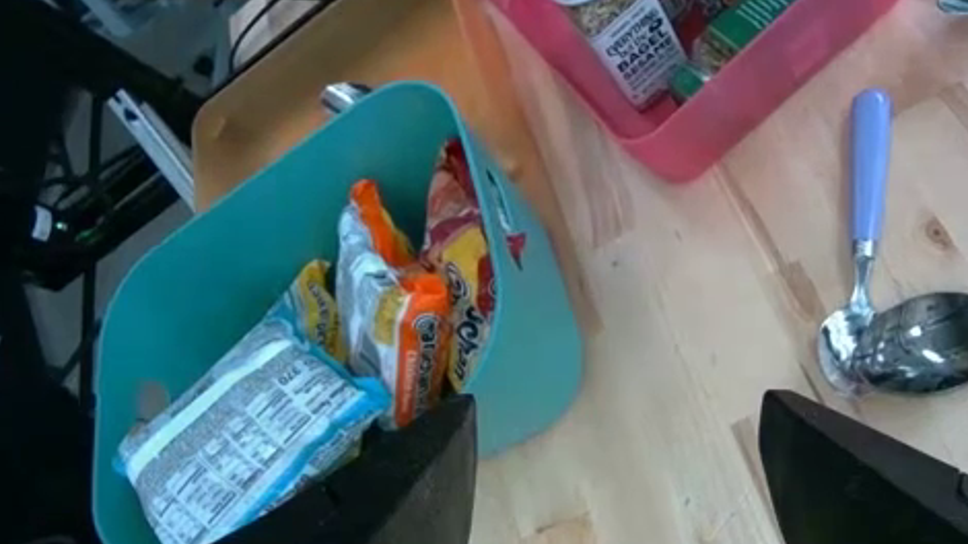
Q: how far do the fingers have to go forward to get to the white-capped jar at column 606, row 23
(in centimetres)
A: 28
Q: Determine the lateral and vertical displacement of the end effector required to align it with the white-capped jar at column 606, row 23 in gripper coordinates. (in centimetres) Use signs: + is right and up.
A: (1, 8)
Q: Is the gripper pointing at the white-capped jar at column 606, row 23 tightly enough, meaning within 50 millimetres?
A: Nope
